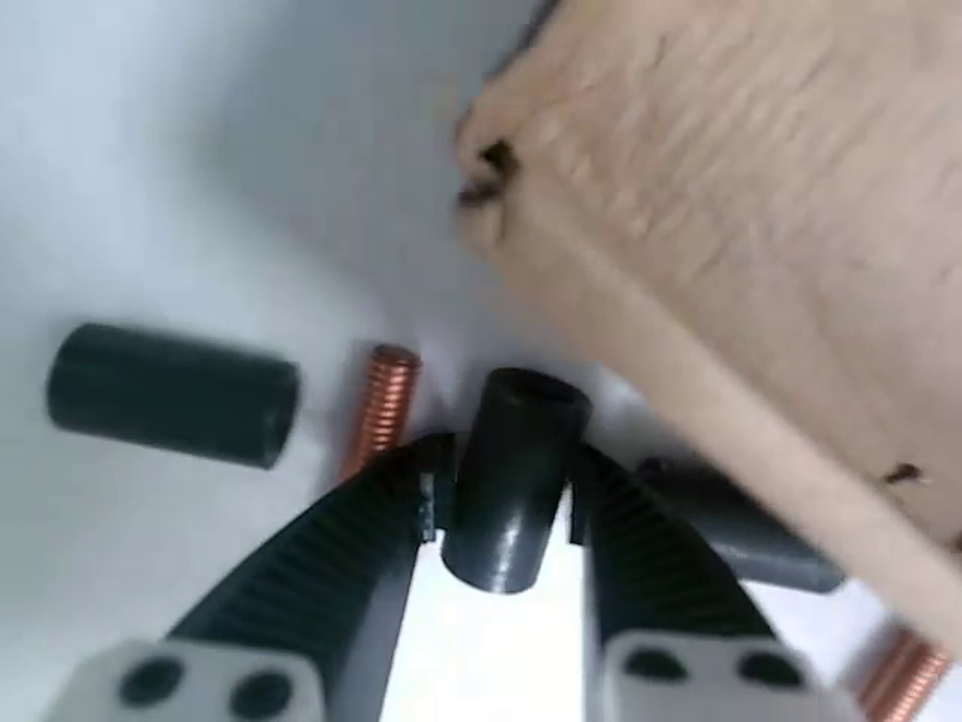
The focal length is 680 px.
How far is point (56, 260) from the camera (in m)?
0.10
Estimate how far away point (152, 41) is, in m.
0.09
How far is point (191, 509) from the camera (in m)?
0.11
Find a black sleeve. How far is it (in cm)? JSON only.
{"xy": [520, 421], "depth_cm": 10.3}
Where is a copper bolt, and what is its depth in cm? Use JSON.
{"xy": [376, 403], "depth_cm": 10.6}
